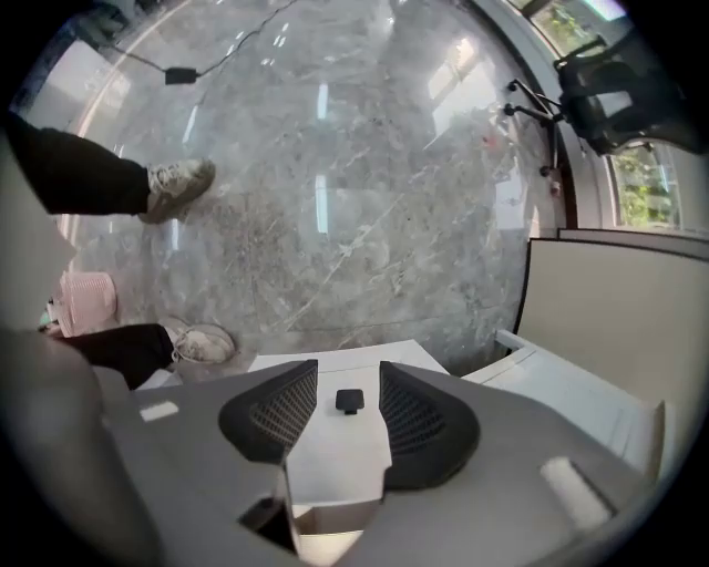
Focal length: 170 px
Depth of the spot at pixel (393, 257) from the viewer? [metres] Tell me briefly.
The z-distance from the camera to the spot at pixel (393, 257) is 0.501 m.
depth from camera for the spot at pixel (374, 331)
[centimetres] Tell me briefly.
The z-distance from the camera to the spot at pixel (374, 331) is 53.1 cm.
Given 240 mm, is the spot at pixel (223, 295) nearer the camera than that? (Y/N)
N
